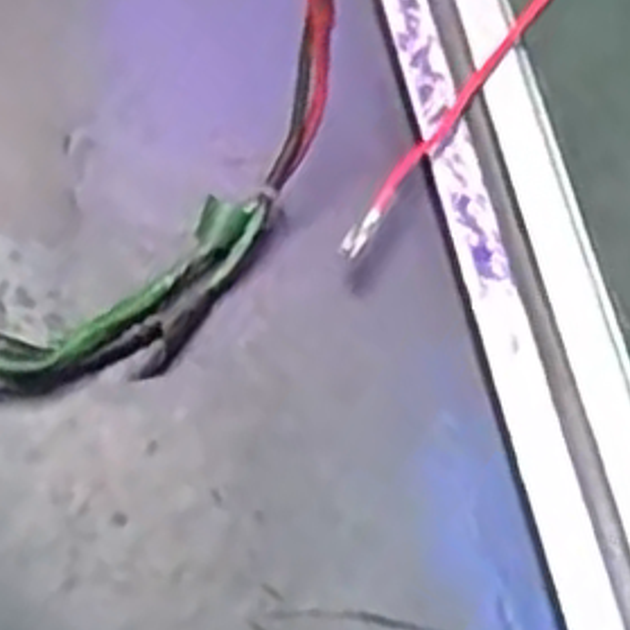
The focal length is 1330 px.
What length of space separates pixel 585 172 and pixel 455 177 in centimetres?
4.4

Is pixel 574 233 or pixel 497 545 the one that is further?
pixel 574 233

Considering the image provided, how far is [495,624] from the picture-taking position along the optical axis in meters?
0.385

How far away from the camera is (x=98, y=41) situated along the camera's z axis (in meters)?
0.469

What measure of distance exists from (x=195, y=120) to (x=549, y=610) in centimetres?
19.8

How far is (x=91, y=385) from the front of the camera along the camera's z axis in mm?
411

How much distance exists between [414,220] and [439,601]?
0.125 metres

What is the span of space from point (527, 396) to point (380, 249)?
0.066 meters

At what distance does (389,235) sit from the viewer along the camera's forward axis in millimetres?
433

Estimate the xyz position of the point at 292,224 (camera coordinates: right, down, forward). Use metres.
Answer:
(-0.007, -0.029, 0.433)

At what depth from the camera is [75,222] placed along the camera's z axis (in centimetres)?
43.5

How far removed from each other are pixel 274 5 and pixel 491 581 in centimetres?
21.0

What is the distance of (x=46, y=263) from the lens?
42.9cm

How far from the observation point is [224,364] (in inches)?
16.36

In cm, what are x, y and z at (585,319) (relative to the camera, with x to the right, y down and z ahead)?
(8.5, 0.2, 42.4)

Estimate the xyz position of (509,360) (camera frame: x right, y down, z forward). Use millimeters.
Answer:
(60, 14, 419)

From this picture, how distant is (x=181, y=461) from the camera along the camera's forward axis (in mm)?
404

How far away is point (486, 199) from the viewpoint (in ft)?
1.439

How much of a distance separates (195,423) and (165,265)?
0.179 feet
